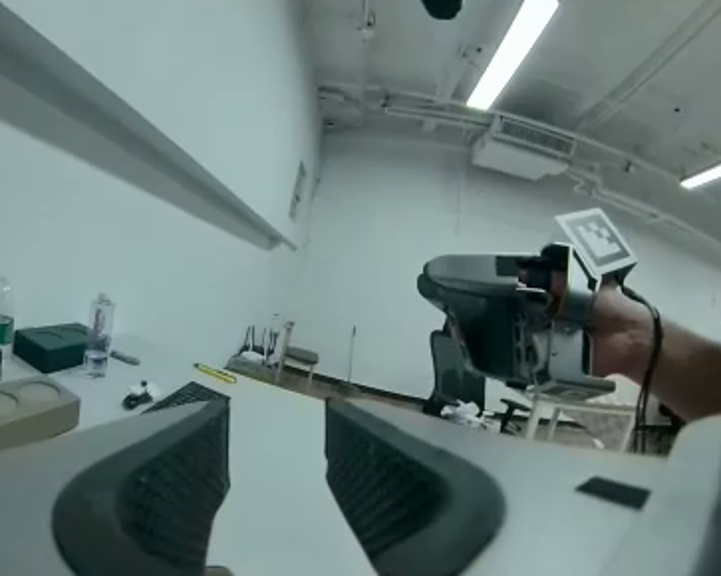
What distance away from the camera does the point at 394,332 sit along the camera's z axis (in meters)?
3.376

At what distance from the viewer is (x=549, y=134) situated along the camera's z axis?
2.659 metres

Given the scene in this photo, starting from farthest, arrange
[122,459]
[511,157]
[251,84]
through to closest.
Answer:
[511,157], [251,84], [122,459]

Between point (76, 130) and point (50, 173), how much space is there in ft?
0.481

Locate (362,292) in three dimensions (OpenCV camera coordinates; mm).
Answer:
(25, 56, 3362)

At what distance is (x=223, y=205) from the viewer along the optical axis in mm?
1531

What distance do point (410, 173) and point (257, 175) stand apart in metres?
2.278

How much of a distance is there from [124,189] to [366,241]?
275.3cm

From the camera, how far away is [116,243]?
781 millimetres

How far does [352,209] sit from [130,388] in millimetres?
3037

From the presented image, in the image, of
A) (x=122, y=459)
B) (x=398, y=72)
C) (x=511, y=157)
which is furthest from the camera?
(x=511, y=157)

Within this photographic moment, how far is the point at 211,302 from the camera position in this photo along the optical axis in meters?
1.678

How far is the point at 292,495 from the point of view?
485mm

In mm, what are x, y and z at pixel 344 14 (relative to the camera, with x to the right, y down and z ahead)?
(4, -1964, 1703)

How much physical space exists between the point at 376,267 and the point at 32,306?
120.78 inches

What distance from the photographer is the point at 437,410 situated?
1.971 metres

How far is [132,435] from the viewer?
0.220 ft

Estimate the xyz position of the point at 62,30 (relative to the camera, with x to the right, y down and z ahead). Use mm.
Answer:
(-548, -509, 269)

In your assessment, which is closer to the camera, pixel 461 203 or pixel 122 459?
pixel 122 459

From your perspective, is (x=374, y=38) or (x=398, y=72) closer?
(x=374, y=38)

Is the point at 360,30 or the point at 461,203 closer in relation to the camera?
the point at 360,30

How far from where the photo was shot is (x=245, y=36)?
1.001m

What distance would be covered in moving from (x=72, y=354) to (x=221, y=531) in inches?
23.22
